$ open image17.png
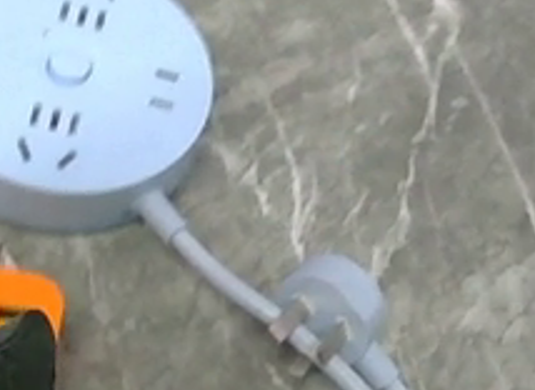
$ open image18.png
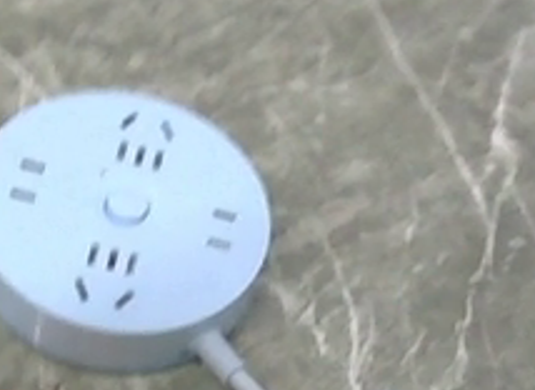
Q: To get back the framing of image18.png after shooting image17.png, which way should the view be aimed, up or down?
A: Up.
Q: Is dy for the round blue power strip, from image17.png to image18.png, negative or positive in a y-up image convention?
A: Negative.
